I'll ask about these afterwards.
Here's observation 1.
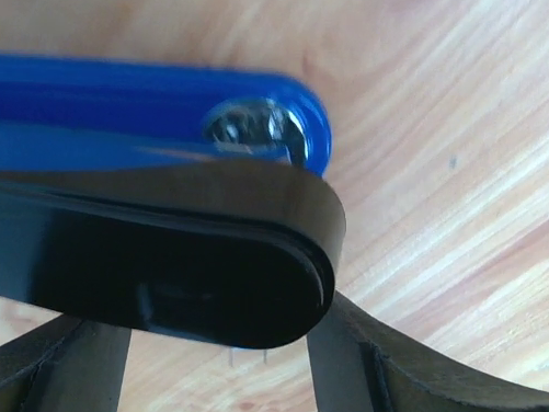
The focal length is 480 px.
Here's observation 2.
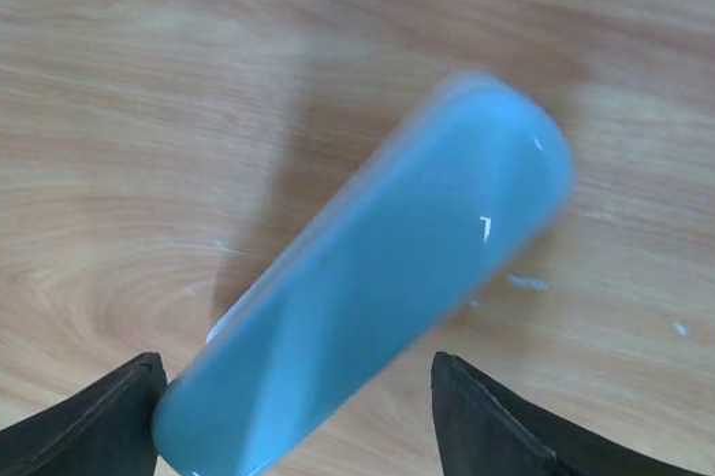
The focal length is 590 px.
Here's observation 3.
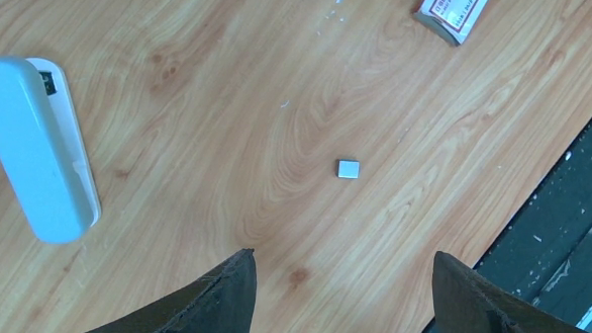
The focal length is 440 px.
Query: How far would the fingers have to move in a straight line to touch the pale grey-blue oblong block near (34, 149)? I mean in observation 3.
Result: approximately 7.5 inches
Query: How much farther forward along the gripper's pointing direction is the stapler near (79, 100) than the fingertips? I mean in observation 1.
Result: approximately 0.5 inches
